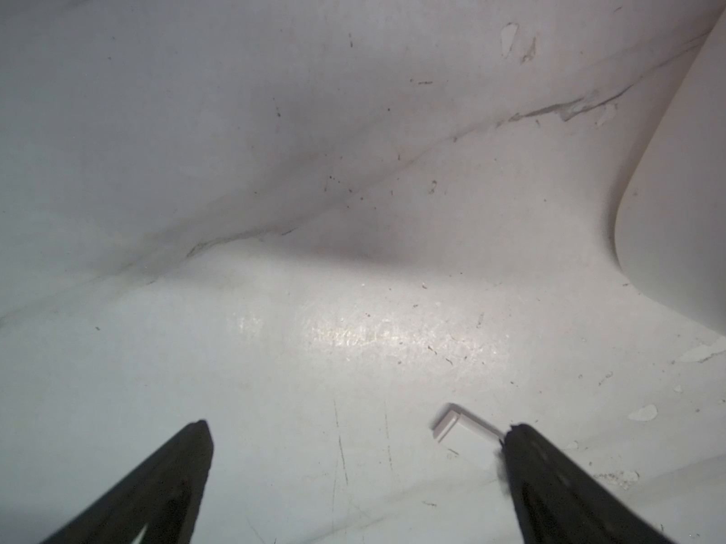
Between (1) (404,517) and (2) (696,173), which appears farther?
(1) (404,517)

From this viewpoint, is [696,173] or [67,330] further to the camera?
[67,330]

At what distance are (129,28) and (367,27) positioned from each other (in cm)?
9.1

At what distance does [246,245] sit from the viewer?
140mm

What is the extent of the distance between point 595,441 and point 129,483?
231 mm

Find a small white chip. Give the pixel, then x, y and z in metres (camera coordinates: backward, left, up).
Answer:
(451, 424), at (-0.175, -0.050, -0.081)

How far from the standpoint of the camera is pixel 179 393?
0.159m

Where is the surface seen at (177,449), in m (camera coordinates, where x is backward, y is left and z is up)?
(-0.080, 0.048, -0.043)

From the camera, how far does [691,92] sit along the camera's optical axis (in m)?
0.118

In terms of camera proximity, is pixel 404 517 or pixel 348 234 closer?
pixel 348 234

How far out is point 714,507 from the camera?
208mm

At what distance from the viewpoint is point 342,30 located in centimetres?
11.9

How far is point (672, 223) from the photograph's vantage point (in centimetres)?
11.1

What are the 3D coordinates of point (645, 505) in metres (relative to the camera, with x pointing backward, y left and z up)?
(-0.204, -0.187, -0.145)

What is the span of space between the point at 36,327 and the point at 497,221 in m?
0.223

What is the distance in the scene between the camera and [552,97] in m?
0.131

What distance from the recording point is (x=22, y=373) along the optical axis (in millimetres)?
150

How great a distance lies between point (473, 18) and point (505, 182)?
0.208ft
